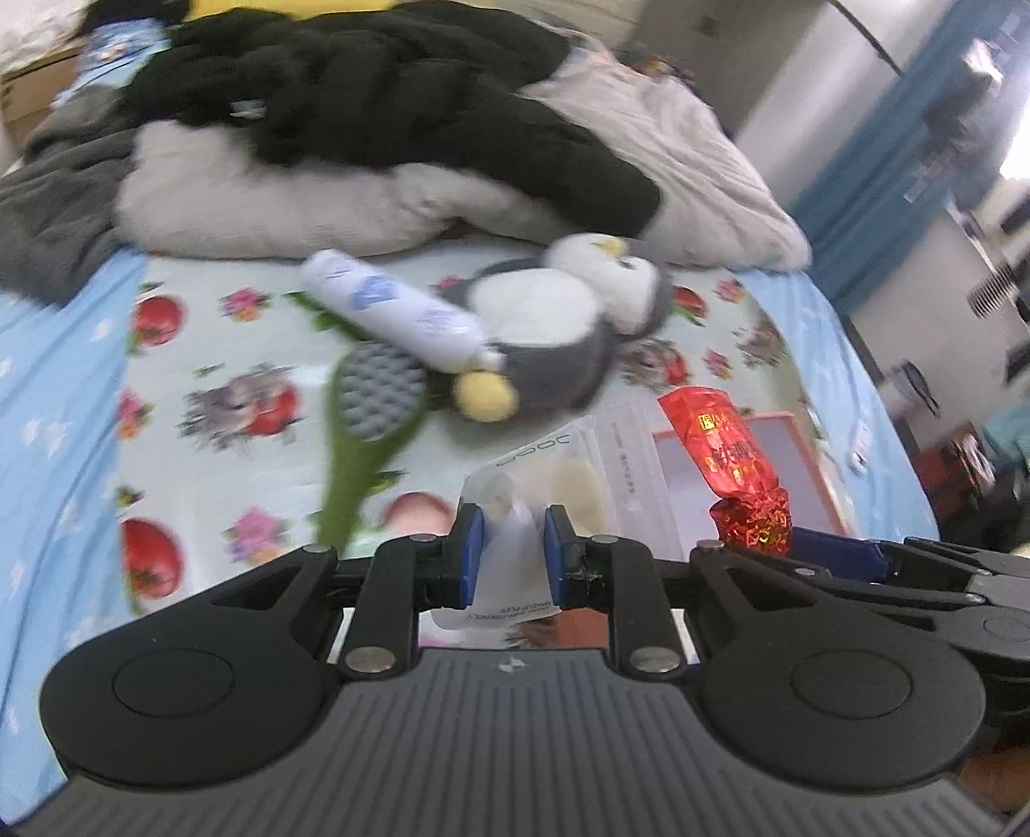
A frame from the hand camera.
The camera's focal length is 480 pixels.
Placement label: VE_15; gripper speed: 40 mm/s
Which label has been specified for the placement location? The specified placement label is VE_15.
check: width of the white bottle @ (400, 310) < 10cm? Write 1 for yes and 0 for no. 1
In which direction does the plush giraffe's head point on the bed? The plush toy is a penguin rather than a giraffe, and its head points towards the right.
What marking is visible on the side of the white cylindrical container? The white cylindrical container bears a blue printed design.
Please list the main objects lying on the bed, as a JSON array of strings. ["plush toy", "white bottle", "green-handled brush", "translucent plastic packet", "black garment or blanket", "light-coloured bedding", "grey cloth"]
